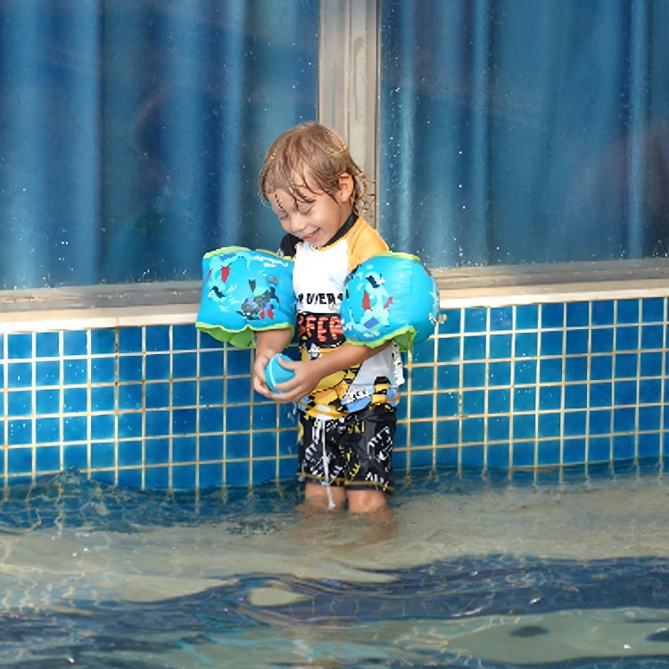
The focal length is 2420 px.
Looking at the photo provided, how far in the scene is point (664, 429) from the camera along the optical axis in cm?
914

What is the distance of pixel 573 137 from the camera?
8.99 metres

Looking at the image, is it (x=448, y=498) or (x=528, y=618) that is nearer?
(x=528, y=618)

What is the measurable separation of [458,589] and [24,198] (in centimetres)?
211

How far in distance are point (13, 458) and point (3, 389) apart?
0.26 meters

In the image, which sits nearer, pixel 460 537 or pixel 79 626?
pixel 79 626

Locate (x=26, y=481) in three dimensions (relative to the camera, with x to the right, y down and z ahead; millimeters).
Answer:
(-1029, 490, 8086)

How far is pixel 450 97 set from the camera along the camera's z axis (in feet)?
28.4

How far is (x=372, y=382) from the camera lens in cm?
774

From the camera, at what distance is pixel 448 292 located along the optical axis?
8699 mm

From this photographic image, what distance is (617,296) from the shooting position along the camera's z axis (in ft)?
28.9

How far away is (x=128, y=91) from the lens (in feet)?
26.6

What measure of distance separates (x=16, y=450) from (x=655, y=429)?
2508 millimetres

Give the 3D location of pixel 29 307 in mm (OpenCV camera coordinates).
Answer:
(-1026, -92, 8153)

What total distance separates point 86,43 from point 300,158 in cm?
107

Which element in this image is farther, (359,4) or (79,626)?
(359,4)

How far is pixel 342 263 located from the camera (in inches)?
296

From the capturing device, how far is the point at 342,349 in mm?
7371

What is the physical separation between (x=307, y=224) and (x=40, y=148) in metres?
1.16

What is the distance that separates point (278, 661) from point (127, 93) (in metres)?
2.59

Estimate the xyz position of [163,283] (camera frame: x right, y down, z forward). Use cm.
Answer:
(-59, -18, 843)
